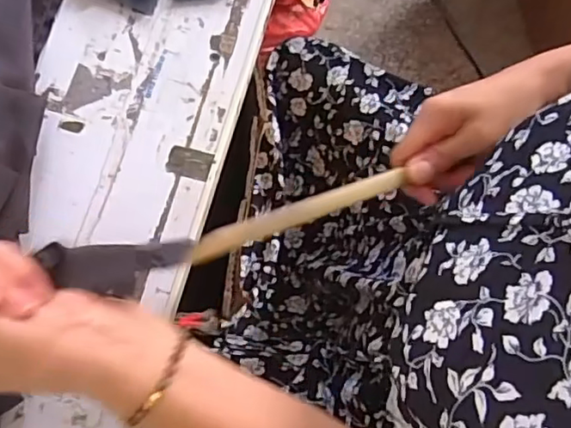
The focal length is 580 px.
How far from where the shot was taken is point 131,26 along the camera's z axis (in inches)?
18.09

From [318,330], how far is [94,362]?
0.40m

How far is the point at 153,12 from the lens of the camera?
0.46 metres

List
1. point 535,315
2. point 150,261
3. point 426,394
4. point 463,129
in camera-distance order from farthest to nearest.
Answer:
point 463,129 > point 150,261 > point 426,394 > point 535,315

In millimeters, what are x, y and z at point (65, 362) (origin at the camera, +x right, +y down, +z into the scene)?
(-115, 78, 308)

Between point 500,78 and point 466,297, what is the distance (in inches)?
7.68

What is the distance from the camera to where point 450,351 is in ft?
0.97

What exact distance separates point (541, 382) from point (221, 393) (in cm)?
17.8

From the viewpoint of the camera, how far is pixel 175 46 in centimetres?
45.8

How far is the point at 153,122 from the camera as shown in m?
0.44

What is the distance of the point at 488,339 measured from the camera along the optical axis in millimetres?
281

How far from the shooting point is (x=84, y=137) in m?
0.44

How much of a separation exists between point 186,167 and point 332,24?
3.265 feet

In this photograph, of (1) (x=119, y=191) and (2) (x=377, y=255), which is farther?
(2) (x=377, y=255)

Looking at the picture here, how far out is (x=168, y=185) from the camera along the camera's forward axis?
0.43 meters

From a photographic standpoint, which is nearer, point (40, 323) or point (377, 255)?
point (40, 323)

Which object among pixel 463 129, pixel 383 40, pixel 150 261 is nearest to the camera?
pixel 150 261

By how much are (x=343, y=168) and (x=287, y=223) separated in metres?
0.34

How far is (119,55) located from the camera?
17.87 inches

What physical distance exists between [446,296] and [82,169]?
0.27 meters

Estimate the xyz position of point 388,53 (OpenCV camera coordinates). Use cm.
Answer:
(23.4, -36.6, 132.2)

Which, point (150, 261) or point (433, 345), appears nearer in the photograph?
point (433, 345)

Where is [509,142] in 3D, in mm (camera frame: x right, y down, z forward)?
(140, -45, 361)
